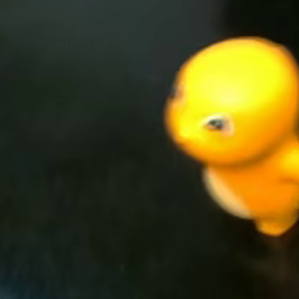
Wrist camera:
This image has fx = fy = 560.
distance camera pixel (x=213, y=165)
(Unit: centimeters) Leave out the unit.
28.5
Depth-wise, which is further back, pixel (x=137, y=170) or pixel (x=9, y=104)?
pixel (x=9, y=104)
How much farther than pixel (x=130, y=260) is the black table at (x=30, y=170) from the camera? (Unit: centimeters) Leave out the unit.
6.5
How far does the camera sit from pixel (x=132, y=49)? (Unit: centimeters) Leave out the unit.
49.1
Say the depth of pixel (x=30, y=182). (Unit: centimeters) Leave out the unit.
42.8
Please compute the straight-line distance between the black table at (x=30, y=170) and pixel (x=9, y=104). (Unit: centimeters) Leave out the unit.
7.5
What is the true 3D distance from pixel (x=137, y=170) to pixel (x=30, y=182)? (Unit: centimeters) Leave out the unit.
8.0
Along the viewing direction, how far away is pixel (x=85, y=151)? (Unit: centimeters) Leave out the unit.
43.4
